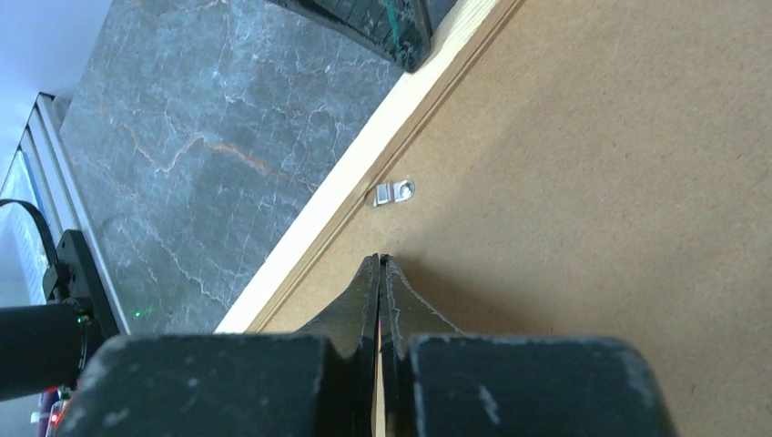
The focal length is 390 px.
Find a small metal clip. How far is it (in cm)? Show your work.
Pixel: (392, 191)
Edges: (375, 195), (414, 188)
Span in pixels = sqrt((414 - 375)^2 + (195 - 188)^2) = 40 px
Actual span: about 1.6 cm
Distance = focal length * actual span / span in pixels = 390 * 1.6 / 40 = 15.6 cm
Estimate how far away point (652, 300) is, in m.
0.111
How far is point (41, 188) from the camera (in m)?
0.409
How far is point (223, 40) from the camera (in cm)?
25.2
